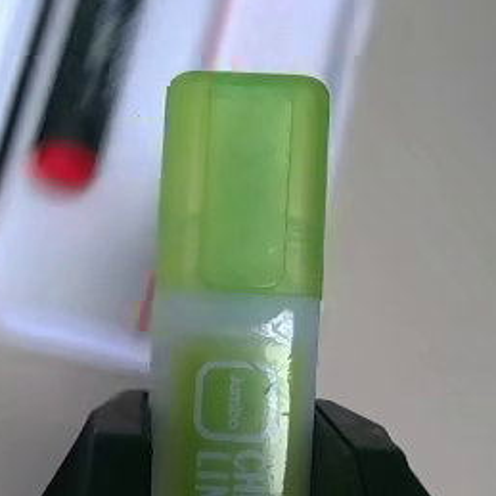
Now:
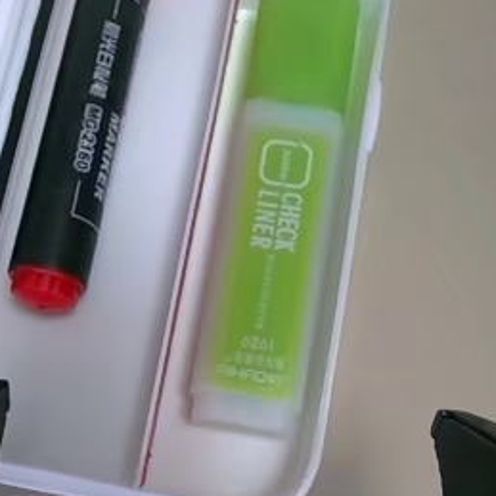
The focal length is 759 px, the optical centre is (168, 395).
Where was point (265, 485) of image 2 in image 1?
hidden
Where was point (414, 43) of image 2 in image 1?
out of view
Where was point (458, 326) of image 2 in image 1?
[421, 222]
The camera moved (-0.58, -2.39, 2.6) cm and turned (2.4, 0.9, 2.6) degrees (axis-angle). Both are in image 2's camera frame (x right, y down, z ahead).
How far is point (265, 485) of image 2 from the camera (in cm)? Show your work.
Match in image 1: hidden, so can't triangulate
Depth ≈ 16.7 cm
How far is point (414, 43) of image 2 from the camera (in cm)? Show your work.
Match in image 1: out of view, so can't triangulate
Depth ≈ 19.3 cm
